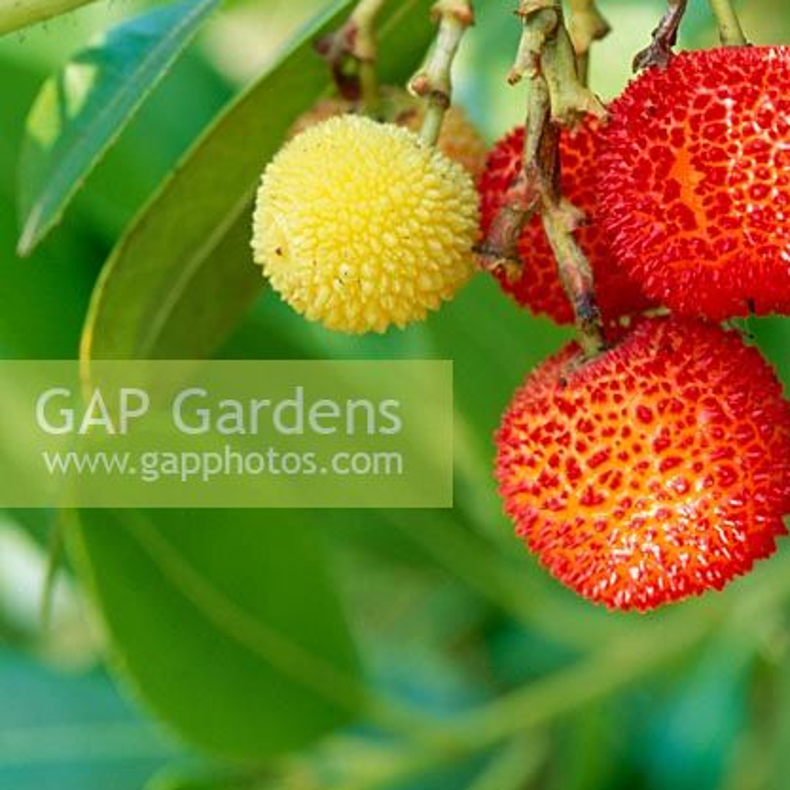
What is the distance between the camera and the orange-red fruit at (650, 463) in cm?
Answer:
21
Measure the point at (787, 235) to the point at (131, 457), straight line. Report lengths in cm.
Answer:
8
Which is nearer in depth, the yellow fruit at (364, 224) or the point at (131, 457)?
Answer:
yellow fruit at (364, 224)
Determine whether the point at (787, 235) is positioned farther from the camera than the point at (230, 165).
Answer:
no
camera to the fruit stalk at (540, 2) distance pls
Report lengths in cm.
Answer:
21
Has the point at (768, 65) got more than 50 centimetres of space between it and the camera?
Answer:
no
